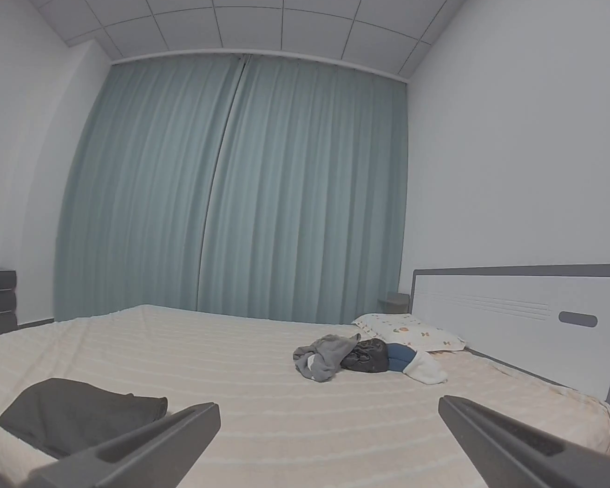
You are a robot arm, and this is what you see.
camera range to the surface at 380,201 (centimetres): 208.8
sensor-to-surface at 342,374 distance (centimetres): 71.5
the surface at 293,66 vs the surface at 338,372 nearer: surface at 338,372
distance to the surface at 395,178 minus distance to the surface at 449,375 (centimetres): 142.1
the surface at 536,366 observed depth (centimetres): 58.9
